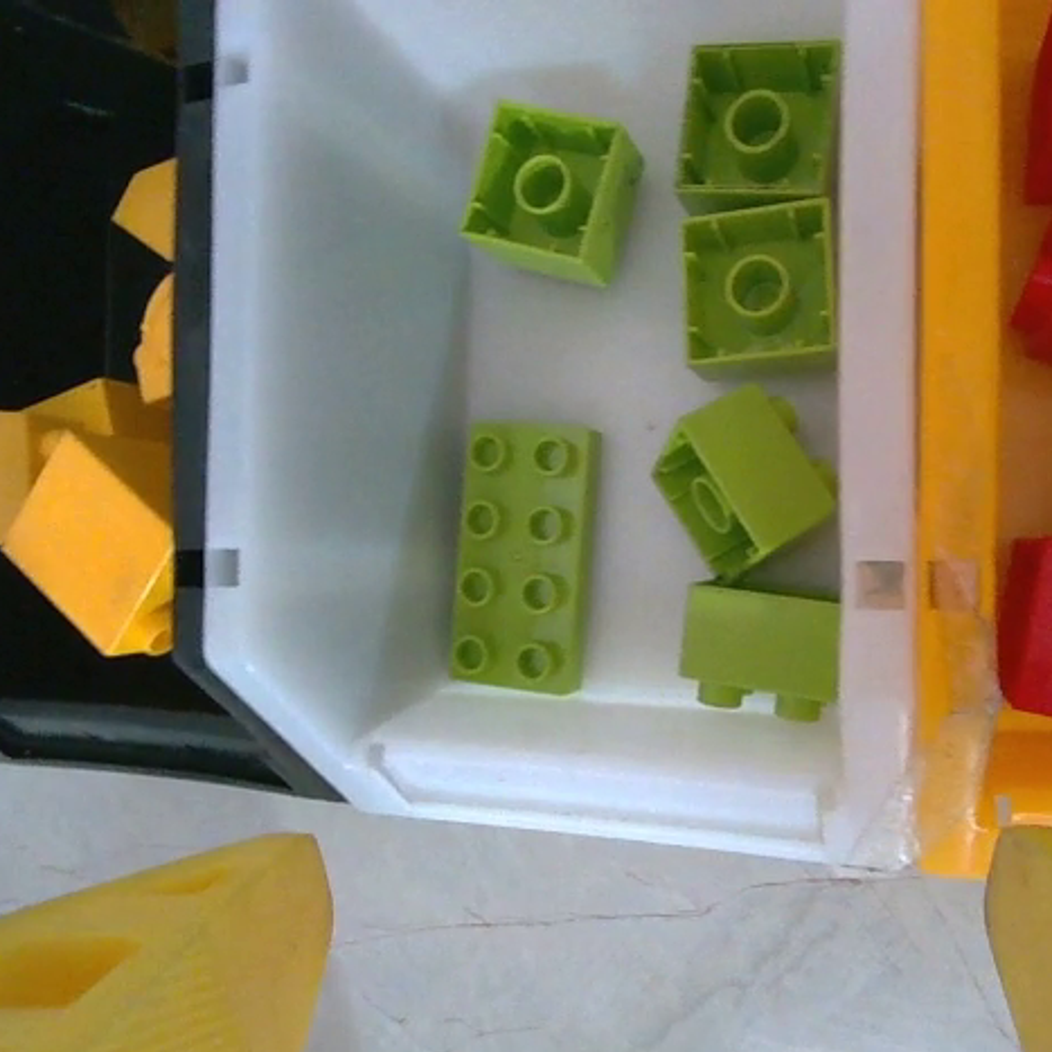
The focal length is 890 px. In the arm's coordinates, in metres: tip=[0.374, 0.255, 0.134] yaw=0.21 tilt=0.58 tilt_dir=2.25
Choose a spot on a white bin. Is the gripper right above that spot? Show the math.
White bin: pixel (607, 791)
Going straight down, the gripper lands at: (767, 750)
Error right in the image ≈ -0.032 m
Error up in the image ≈ -0.010 m
Image right, in the arm's axes = (cos(yaw), sin(yaw)) = (cos(0.21), sin(0.21)) = (0.978, 0.208)
Image up, in the arm's axes = (-sin(yaw), cos(yaw)) = (-0.208, 0.978)
Move = error right * image right + error up * image up = -0.032 * (0.978, 0.208) + (-0.010) * (-0.208, 0.978) = (-0.029, -0.016) m
Target = tip + move = (0.374, 0.255) + (-0.029, -0.016) = (0.345, 0.239) m
Length of the move = sqrt((-0.029)^2 + (-0.016)^2) = 0.033 m
Lined up (within 0.02 m)? 0.033 >= 0.02, so no
